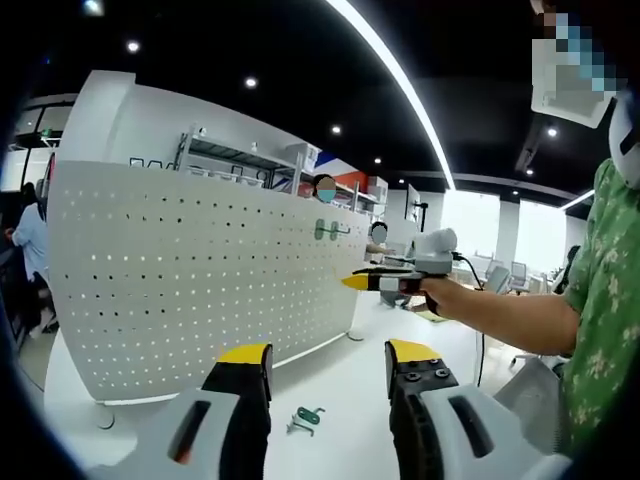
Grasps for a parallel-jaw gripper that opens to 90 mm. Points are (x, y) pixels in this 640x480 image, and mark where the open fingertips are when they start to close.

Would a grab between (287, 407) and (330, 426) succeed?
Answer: Yes

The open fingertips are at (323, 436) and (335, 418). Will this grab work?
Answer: No

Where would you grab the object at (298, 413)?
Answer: [[299, 426], [315, 409]]

